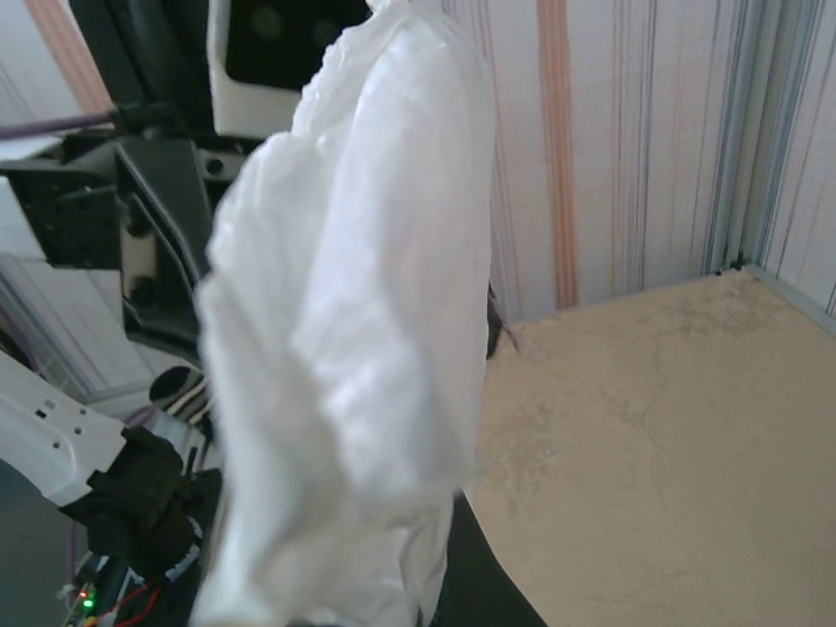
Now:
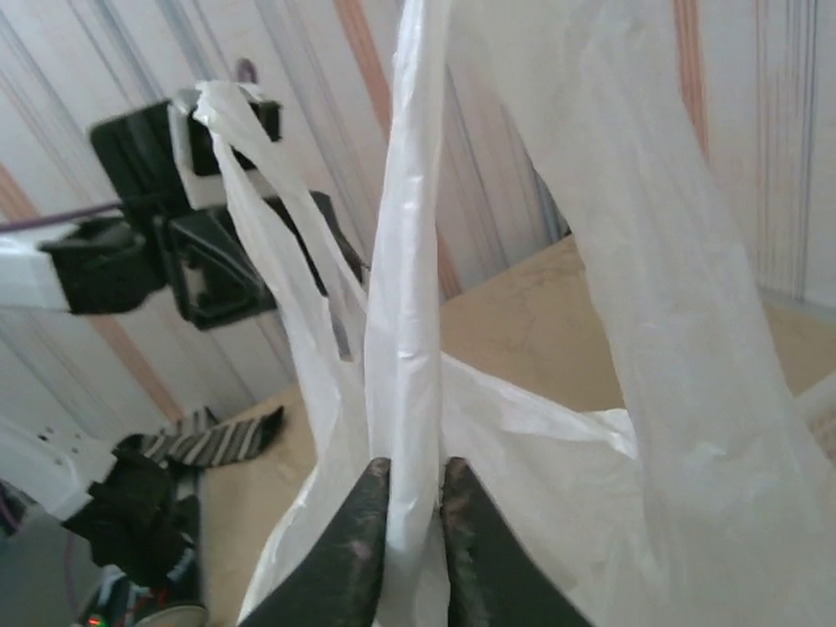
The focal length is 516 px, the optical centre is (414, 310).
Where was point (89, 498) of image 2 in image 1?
[89, 489]
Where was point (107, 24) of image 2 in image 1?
out of view
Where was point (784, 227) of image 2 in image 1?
out of view
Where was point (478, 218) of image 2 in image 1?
[627, 220]
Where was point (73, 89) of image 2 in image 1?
out of view
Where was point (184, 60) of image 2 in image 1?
out of view
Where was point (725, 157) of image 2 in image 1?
out of view
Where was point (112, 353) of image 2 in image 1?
hidden
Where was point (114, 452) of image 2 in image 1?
[123, 432]
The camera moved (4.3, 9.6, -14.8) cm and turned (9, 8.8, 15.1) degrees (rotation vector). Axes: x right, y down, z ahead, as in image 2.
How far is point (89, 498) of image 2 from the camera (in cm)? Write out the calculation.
Match in image 1: (89, 489)
Lens distortion: small
With the camera's turn undone = (89, 489) rotated by (-9, -8.8, -15.1) degrees = (14, 724)
Disparity in y = 724 - 498 = 226 px
Pixels from centre = 724 - 310 = 414 px
Depth = (focal length * move down - pixels from centre * move ahead) / disparity = (516 * 9.6 - 414 * (-14.8)) / 226 = (4953.6 - (-6127.2)) / 226 = 11080.8 / 226 = 49.0 cm
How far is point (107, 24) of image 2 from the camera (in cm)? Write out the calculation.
Match in image 1: out of view, so can't triangulate
Depth ≈ 64.5 cm
